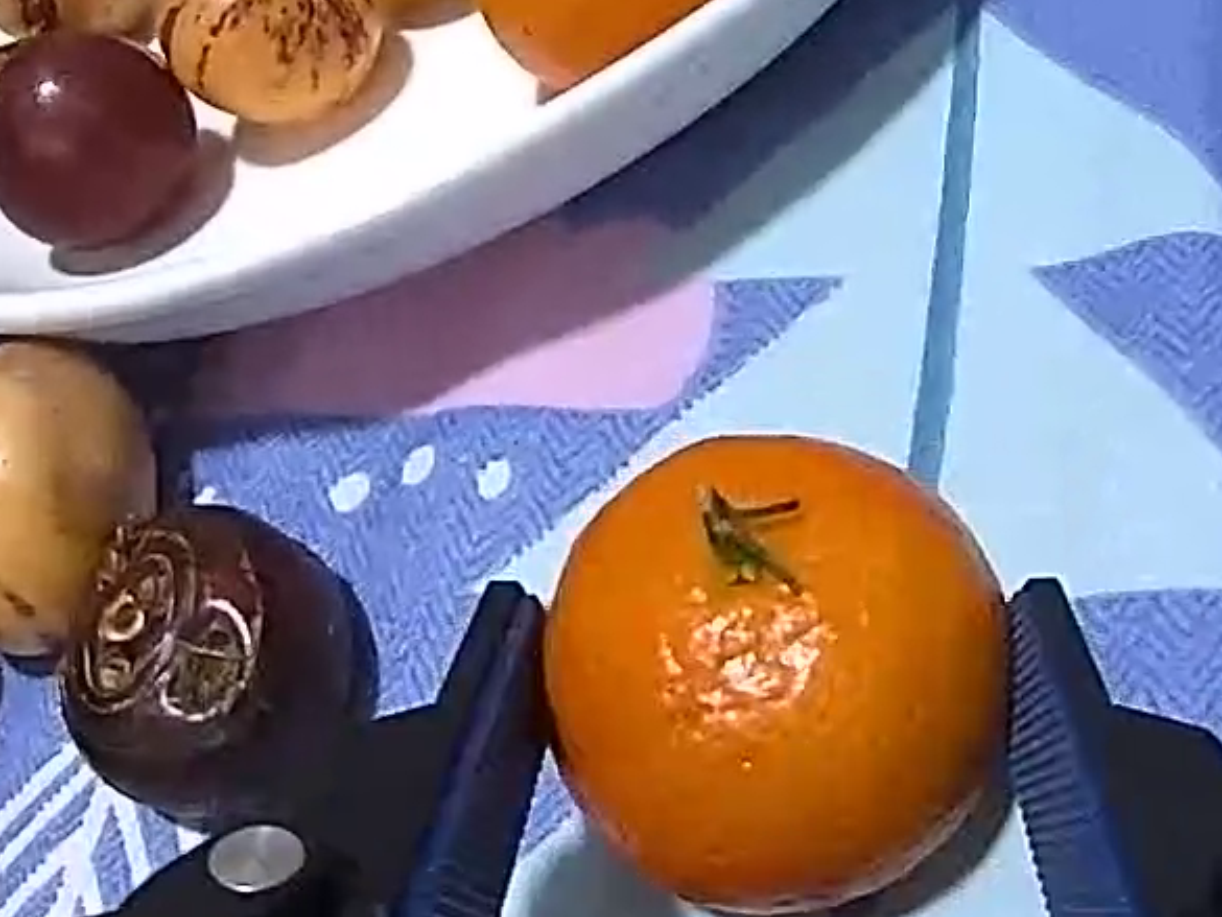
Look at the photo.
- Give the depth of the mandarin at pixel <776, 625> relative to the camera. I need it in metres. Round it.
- 0.10 m
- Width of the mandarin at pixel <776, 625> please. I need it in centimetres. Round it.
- 4 cm
